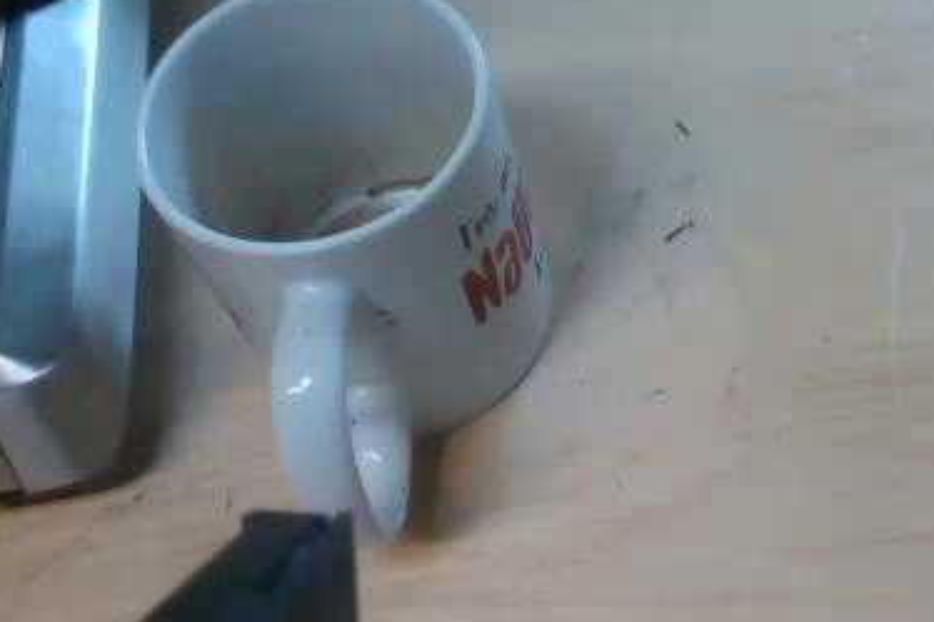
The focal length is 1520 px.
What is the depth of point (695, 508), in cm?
39.1
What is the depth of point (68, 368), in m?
0.376
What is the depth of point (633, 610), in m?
0.378
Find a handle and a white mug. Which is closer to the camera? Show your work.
Handle: pixel (340, 433), depth: about 33.1 cm
White mug: pixel (330, 163), depth: about 41.7 cm
Compare the depths: 33.1 < 41.7
Closer: handle
